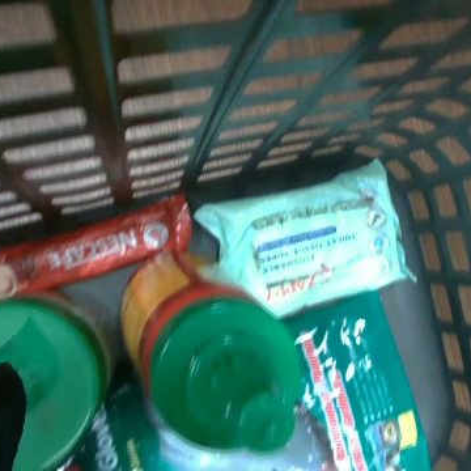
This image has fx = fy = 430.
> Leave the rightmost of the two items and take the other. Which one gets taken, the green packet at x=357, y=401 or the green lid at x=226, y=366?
the green lid
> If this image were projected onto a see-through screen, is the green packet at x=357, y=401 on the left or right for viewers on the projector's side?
right
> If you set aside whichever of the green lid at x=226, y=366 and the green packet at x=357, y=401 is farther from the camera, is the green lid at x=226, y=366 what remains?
yes
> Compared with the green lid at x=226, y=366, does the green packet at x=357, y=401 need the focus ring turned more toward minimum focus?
no
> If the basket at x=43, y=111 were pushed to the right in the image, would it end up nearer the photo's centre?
yes
